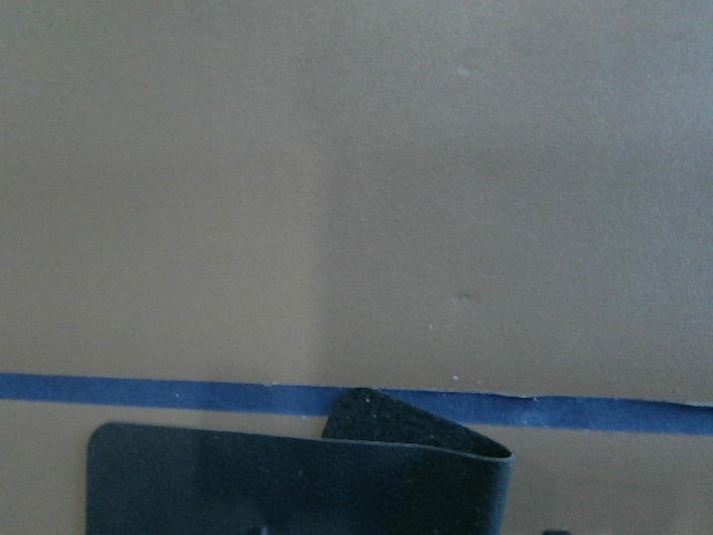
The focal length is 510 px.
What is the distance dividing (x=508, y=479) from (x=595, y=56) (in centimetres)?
13.6

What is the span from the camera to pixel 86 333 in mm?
188

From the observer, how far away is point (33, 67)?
0.644 feet

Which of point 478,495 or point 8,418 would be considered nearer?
point 478,495

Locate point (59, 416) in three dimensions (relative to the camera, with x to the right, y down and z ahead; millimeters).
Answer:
(-110, 55, 189)

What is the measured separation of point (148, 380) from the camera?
183 millimetres

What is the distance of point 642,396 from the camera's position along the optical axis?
0.156 m

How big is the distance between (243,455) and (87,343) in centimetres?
7.2

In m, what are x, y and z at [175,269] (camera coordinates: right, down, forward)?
(-0.065, 0.001, 0.183)

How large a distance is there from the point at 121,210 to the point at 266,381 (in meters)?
0.082

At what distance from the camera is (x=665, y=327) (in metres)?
0.156

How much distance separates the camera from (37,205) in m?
0.194

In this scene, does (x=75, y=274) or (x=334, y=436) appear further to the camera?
(x=75, y=274)

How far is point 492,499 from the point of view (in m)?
0.156

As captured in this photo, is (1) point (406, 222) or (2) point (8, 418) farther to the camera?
(2) point (8, 418)

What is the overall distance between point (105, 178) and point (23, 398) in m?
0.087

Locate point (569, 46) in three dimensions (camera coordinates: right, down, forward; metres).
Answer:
(0.068, -0.070, 0.164)

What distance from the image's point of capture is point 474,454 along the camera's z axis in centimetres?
15.9

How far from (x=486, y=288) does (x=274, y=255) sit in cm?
7.2

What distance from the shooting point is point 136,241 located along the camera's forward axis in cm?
18.6
